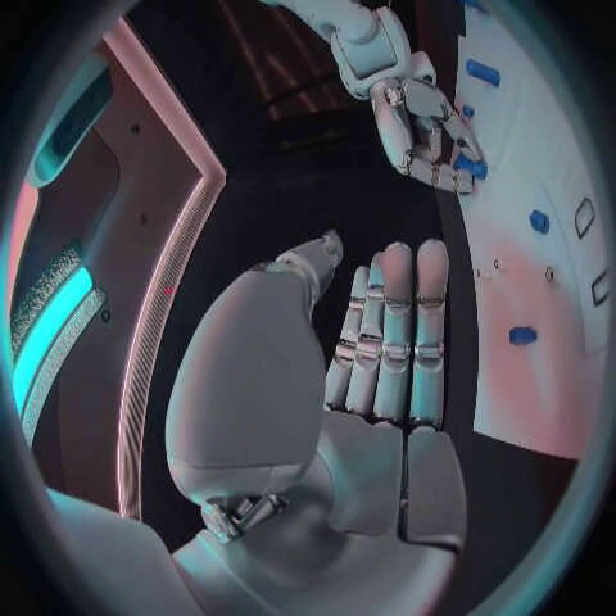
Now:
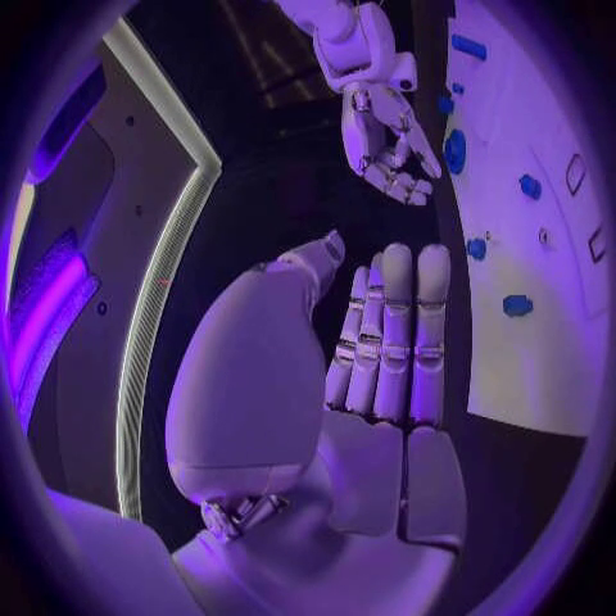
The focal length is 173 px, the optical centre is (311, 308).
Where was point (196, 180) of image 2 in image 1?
[201, 190]
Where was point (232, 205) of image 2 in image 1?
[237, 216]
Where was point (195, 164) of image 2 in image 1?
[200, 174]
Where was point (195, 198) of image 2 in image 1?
[200, 208]
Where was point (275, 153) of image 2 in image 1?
[279, 164]
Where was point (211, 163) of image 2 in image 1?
[215, 173]
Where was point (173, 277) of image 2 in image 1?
[177, 287]
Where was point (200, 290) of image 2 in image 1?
[205, 301]
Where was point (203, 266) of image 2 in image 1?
[207, 276]
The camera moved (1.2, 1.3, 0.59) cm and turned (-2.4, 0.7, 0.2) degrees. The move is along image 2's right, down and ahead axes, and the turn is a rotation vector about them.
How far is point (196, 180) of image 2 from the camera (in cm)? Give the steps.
Match in image 1: (201, 190)
Lens distortion: too large to triangulate
Depth by eye ≈ 115.8 cm
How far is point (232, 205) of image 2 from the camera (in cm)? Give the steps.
Match in image 1: (237, 216)
Lens distortion: too large to triangulate
Depth by eye ≈ 111.1 cm
